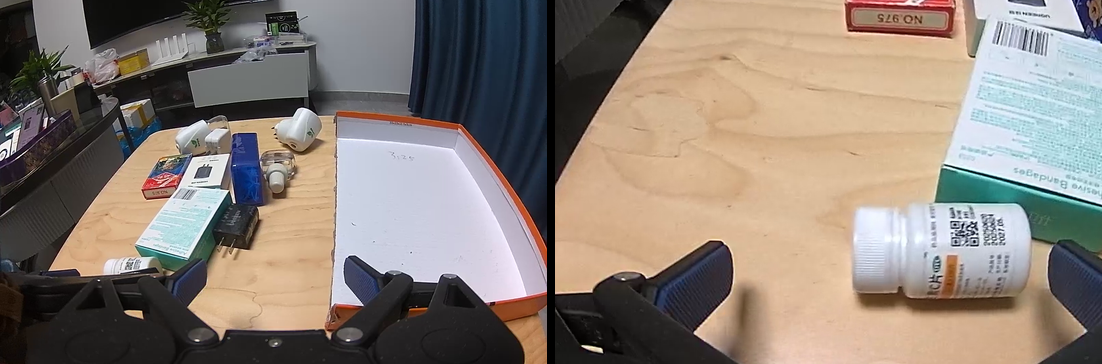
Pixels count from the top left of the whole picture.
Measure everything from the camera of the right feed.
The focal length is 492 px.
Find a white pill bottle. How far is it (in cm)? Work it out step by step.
Location: (941, 250)
Opposite edges: (851, 251), (1032, 251)
Size in pixels = 1032 - 851 = 181 px
Actual size ≈ 5.4 cm
Depth = focal length * actual size / size in pixels = 492 * 5.4 / 181 = 14.7 cm
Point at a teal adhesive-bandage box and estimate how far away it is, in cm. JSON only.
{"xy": [1045, 133], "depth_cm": 16.7}
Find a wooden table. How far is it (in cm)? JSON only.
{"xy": [737, 104], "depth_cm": 20.9}
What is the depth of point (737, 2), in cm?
26.3
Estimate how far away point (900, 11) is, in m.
0.24
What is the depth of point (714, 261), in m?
0.12
